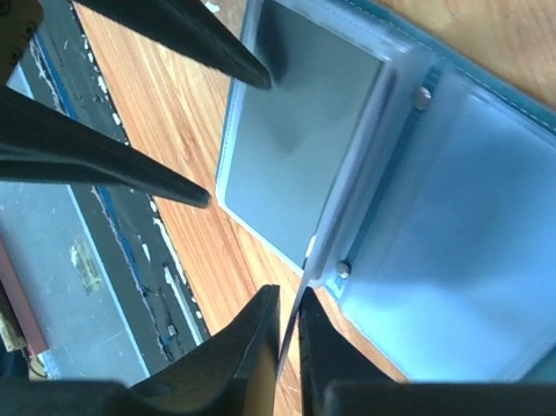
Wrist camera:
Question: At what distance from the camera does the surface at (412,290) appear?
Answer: 6.2 inches

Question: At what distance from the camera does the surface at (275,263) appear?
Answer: 8.9 inches

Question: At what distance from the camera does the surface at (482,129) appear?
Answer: 5.0 inches

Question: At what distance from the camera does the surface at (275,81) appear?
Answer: 6.6 inches

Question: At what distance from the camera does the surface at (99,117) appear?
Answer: 13.1 inches

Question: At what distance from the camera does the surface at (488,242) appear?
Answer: 5.2 inches

